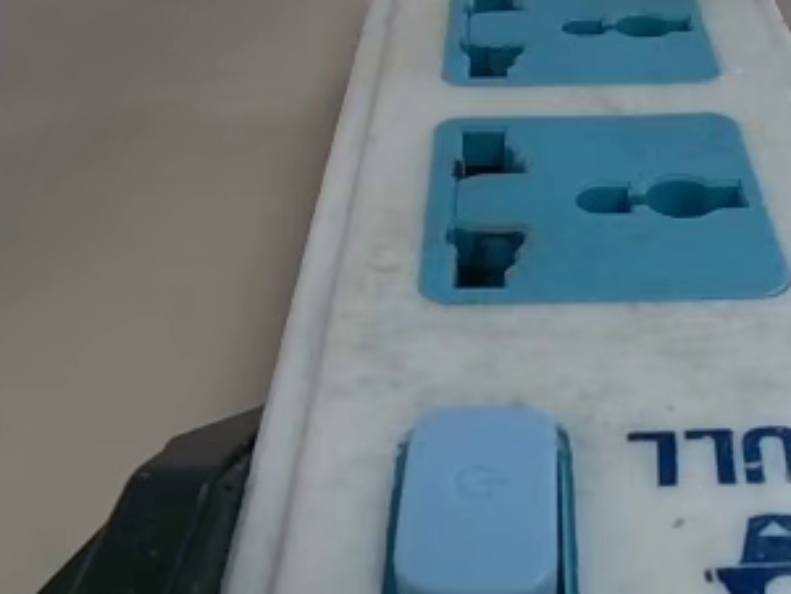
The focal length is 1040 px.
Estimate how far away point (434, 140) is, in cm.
10.9
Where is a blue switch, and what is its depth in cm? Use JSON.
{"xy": [482, 516], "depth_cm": 6.5}
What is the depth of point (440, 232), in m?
0.10
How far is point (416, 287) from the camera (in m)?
0.09
